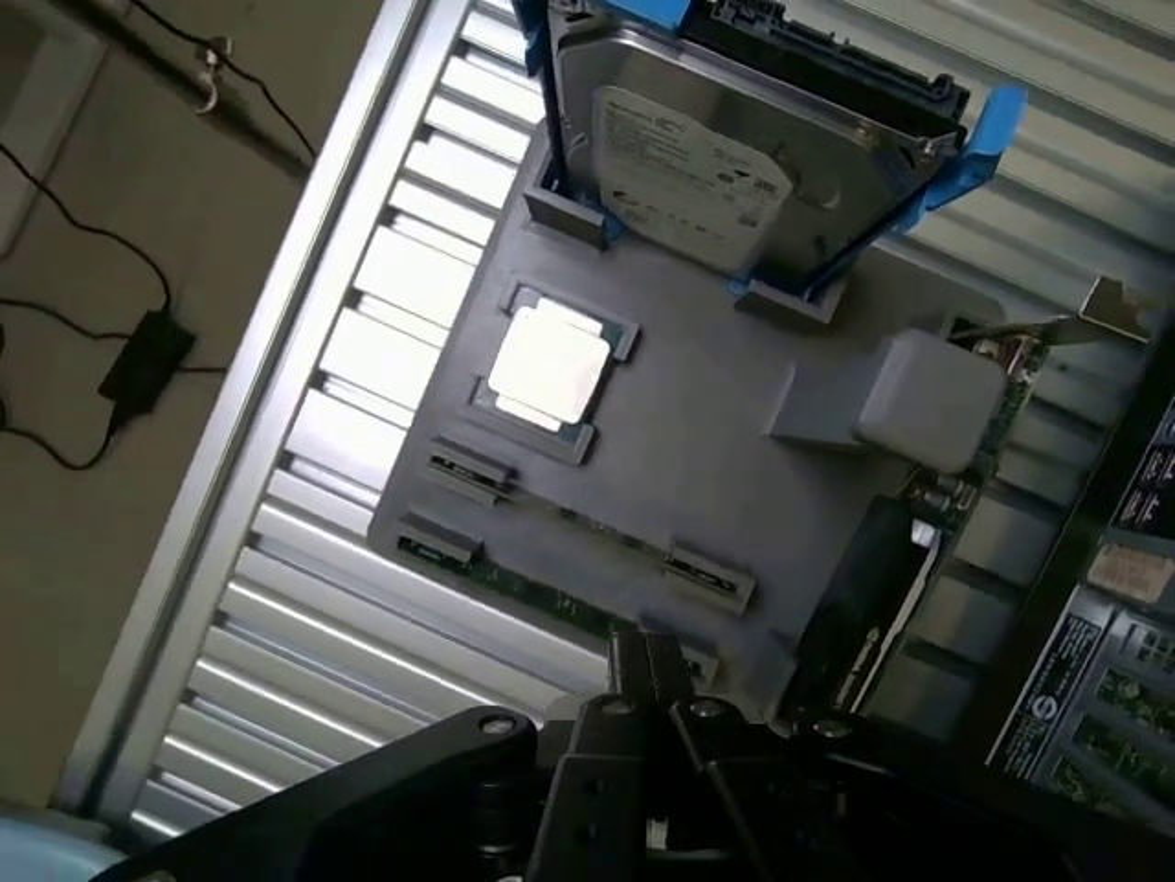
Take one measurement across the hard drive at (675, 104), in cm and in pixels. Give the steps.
True span ≈ 10.0 cm
Endpoints: (551, 50), (905, 206)
Span in the image = √((905 - 551)² + (206 - 50)²) = 387 px
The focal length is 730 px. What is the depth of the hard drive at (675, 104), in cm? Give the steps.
Distance from the camera = focal length × true span / span in the image = 730 × 10.0 / 387 = 18.9 cm
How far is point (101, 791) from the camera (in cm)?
33.9
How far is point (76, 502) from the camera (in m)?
1.231
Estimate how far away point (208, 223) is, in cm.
118.9
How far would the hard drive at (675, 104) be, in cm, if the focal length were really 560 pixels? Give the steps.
Distance from the camera = focal length × true span / span in the image = 560 × 10.0 / 387 = 14.5 cm
